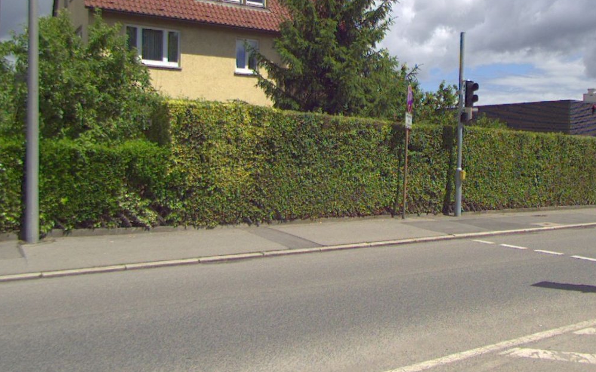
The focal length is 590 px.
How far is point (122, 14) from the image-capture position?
22.4 meters

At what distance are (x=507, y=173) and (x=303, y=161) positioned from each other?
20.9 ft

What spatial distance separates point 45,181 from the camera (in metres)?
9.42

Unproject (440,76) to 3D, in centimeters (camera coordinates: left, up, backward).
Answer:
(-649, 480, -2620)

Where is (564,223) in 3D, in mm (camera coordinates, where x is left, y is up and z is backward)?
(-5907, -800, -12730)

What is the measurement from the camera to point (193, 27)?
2379 cm

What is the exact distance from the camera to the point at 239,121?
10.9m

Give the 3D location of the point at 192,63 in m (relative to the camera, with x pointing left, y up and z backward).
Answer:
(4.21, 4.76, -23.84)

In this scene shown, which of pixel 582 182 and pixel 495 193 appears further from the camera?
pixel 582 182

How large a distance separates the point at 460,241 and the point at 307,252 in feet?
9.43

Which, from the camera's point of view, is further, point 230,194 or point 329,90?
point 329,90

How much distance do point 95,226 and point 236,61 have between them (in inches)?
648

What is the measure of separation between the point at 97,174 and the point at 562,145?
12599mm

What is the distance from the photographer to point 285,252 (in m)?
8.96

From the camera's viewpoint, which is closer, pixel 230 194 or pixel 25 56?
pixel 25 56

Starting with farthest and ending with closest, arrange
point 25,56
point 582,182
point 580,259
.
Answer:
1. point 582,182
2. point 25,56
3. point 580,259

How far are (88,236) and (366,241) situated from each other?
14.6 feet

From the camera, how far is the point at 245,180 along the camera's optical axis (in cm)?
1117

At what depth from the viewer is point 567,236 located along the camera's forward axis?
10582 millimetres

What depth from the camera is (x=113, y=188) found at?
32.9 ft

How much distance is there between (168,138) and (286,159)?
7.80 ft

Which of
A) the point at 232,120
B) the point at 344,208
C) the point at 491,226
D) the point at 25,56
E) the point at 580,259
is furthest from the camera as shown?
the point at 344,208

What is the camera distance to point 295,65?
49.8ft
